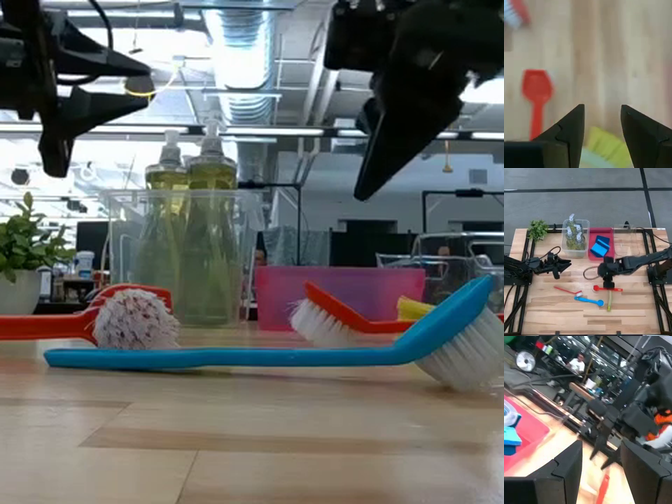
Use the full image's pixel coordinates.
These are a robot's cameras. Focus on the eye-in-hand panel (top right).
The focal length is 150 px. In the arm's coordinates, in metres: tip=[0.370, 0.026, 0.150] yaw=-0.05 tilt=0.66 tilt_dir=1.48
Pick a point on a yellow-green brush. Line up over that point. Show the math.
Yellow-green brush: pixel (605, 149)
Spot straight below the gripper: (594, 121)
Offset right in the picture ≈ 0.015 m
Offset up in the picture ≈ -0.038 m
Picture right, in the arm's axes = (cos(yaw), sin(yaw)) = (cos(-0.05), sin(-0.05)) = (0.999, -0.050)
Picture up, in the arm's axes = (-sin(yaw), cos(yaw)) = (0.050, 0.999)
Move = offset right · picture right + offset up · picture up = 0.015 · (0.999, -0.050) + (-0.038) · (0.050, 0.999) = (0.013, -0.039) m
Goal = tip + move = (0.370, 0.026) + (0.013, -0.039) = (0.383, -0.013) m
Distance to move = √(0.013² + (-0.039)²) = 0.041 m
Lined up already (within 0.02 m)? 0.041 ≥ 0.02, so no
